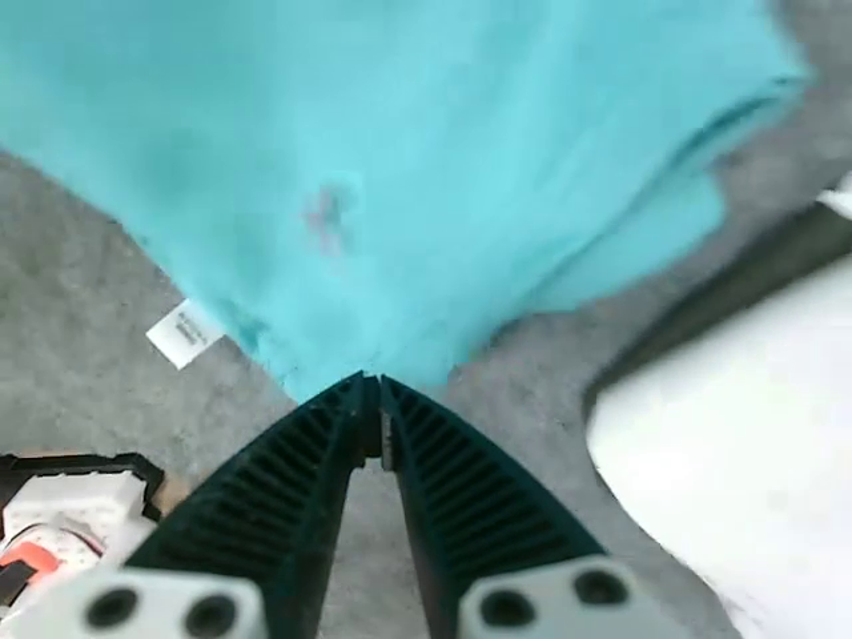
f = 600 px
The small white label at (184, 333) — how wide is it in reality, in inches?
Around 0.7 inches.
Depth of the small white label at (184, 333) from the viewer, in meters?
Around 0.205 meters.
